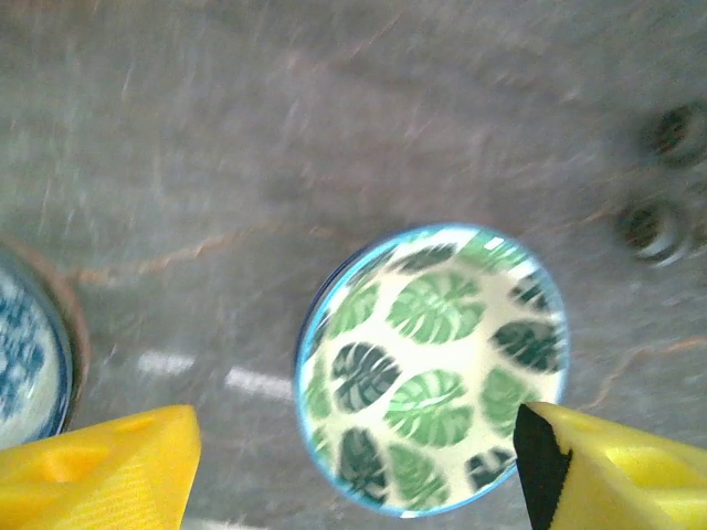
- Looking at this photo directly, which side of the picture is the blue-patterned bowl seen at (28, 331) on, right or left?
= left
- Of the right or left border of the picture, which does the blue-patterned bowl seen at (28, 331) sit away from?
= right
